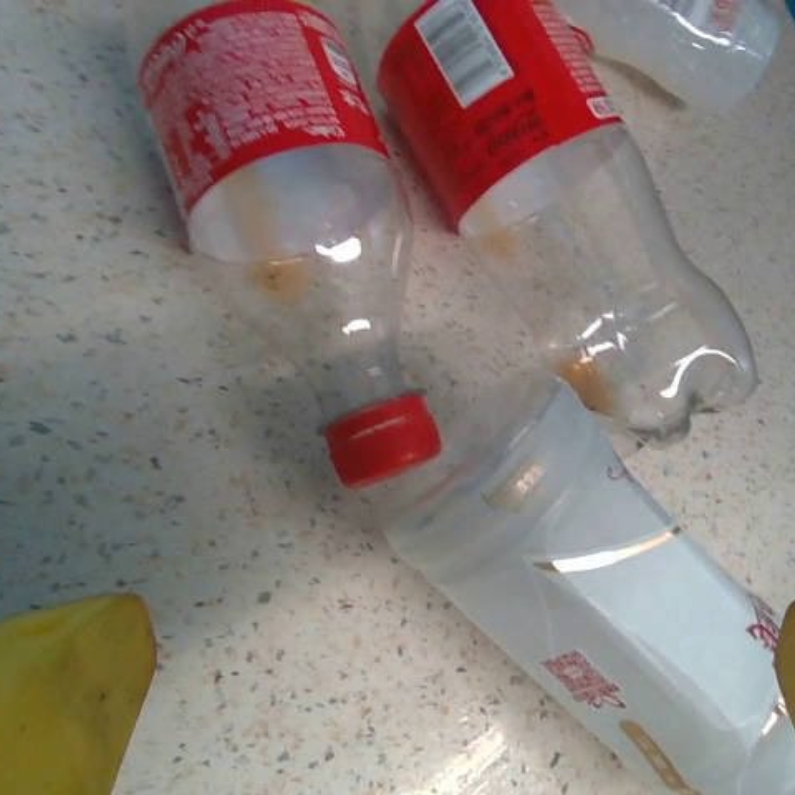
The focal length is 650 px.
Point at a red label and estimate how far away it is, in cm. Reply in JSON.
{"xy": [249, 81], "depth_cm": 16.2}
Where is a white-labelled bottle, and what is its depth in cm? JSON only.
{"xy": [529, 522], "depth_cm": 15.9}
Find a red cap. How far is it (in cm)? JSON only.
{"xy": [390, 438], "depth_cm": 16.3}
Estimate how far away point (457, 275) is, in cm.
25.3
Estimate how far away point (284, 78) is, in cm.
16.4
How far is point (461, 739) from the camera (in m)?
0.196
